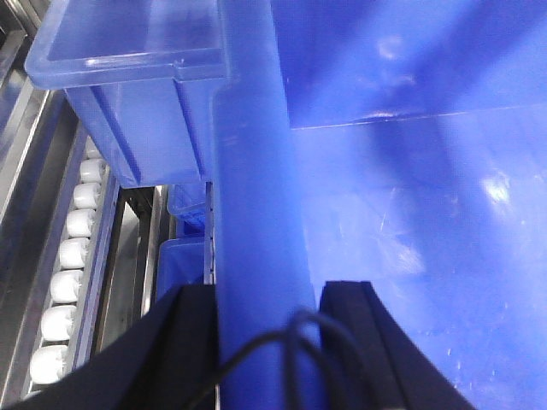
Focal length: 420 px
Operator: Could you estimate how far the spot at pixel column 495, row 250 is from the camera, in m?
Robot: 0.287 m.
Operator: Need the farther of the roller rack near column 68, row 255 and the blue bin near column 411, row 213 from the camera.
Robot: The roller rack.
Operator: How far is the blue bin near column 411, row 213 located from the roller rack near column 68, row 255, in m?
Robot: 0.337 m.
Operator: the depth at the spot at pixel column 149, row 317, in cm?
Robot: 9.5 cm.
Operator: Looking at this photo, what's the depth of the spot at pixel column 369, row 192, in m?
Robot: 0.303 m.
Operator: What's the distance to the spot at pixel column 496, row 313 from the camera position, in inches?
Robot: 10.6 in.
